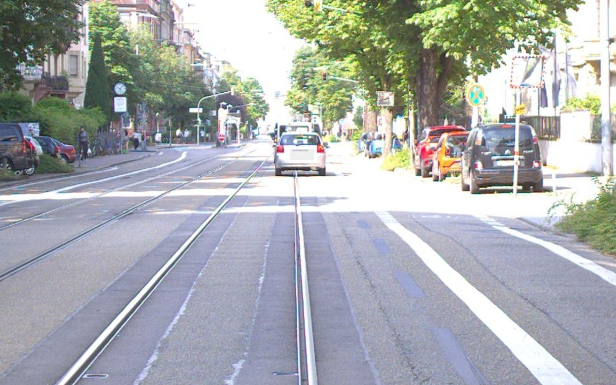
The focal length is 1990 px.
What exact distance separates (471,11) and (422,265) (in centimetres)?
3091

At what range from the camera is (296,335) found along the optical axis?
15.3 m

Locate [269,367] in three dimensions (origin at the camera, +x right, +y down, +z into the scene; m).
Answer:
(-0.26, 1.17, 13.32)

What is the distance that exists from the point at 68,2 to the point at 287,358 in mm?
60175

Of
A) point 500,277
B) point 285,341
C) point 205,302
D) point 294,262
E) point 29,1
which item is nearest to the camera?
point 285,341

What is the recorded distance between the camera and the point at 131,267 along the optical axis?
75.8ft

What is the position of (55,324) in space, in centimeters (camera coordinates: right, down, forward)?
(-205, 107, 1617)

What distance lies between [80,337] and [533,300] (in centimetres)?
538

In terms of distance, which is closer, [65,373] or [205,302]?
[65,373]

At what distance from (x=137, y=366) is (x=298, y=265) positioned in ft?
32.8

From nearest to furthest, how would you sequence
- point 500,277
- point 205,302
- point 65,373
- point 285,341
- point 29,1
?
point 65,373 → point 285,341 → point 205,302 → point 500,277 → point 29,1

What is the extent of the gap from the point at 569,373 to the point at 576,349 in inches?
61.9

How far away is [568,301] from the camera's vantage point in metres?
18.9

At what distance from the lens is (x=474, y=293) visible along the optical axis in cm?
1960

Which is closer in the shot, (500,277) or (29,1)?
(500,277)

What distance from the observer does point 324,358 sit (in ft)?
46.6

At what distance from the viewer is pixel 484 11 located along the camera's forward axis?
55325mm

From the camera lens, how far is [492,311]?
1763cm

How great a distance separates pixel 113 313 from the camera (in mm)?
17272

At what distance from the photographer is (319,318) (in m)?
17.3

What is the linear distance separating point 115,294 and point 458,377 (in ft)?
22.7

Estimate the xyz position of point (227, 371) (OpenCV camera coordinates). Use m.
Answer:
(-0.53, 1.17, 13.05)
